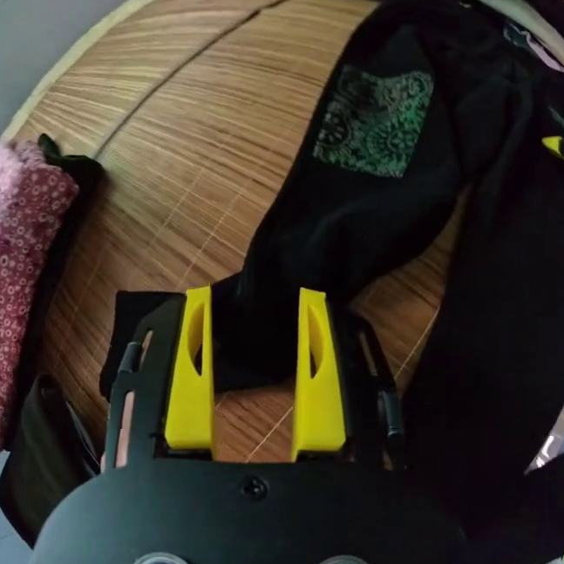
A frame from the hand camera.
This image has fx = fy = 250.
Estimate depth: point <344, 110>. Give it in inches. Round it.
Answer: approximately 10 inches
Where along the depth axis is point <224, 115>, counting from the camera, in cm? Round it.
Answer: approximately 29 centimetres
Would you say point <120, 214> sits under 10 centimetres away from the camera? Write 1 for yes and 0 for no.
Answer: 0
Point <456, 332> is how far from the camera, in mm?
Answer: approximately 210 millimetres
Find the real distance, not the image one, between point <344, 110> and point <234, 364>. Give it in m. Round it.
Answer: approximately 0.31 metres
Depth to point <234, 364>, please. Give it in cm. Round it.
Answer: approximately 23 centimetres
